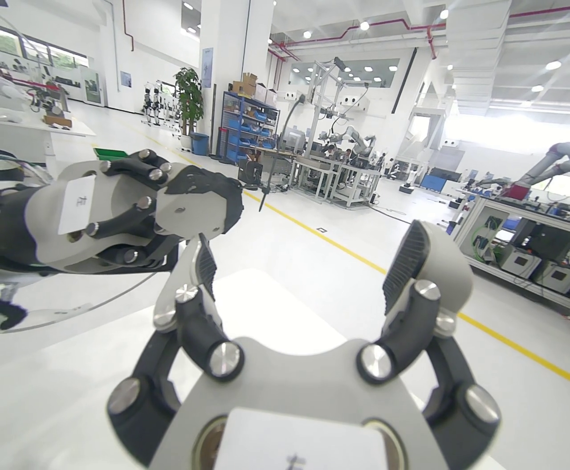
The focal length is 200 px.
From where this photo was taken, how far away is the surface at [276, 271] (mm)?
1691
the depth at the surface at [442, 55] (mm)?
5119
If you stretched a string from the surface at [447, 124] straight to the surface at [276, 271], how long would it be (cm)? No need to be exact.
712
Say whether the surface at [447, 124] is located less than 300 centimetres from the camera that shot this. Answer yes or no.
No
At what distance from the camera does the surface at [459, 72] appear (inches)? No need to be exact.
190
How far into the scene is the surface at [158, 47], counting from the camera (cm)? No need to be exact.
571
